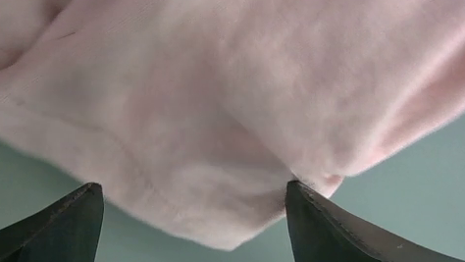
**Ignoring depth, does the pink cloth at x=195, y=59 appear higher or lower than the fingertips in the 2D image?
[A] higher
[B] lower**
A

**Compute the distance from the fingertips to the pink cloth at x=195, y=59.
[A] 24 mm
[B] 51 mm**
B

